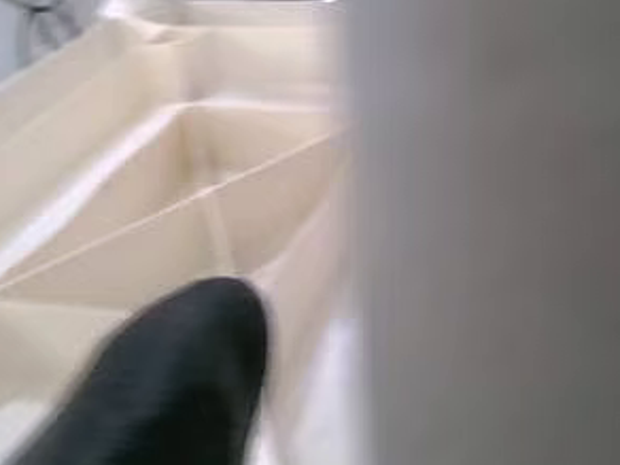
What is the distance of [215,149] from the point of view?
1.337 feet

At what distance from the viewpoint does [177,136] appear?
15.91 inches

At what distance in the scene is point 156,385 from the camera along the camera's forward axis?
0.077 meters

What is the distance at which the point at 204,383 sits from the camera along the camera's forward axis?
0.079 m

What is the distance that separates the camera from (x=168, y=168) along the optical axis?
39.8cm

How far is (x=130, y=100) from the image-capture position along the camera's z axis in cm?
45.3

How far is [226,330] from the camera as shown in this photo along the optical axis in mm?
83
